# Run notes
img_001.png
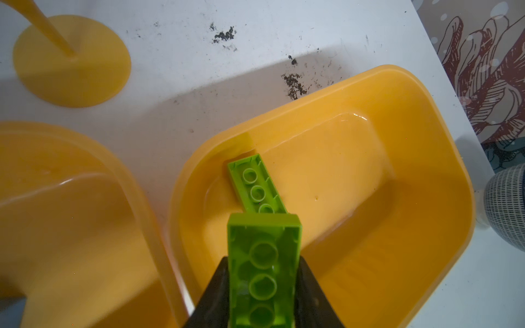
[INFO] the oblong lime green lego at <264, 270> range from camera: 0.078m
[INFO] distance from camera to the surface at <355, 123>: 0.221m
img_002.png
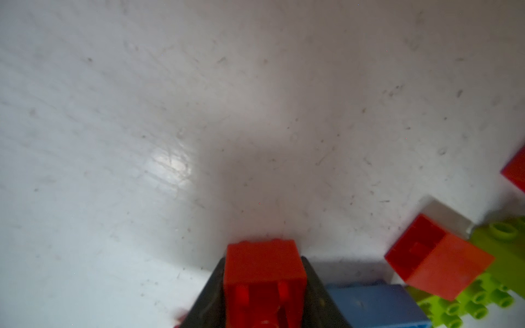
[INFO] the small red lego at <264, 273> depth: 0.074m
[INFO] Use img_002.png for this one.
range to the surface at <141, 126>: 0.070m
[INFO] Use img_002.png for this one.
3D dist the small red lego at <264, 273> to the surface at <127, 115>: 0.077m
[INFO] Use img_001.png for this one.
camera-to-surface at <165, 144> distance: 0.159m
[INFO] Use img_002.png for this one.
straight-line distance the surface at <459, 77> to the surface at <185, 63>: 0.110m
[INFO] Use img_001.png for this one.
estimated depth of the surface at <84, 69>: 0.147m
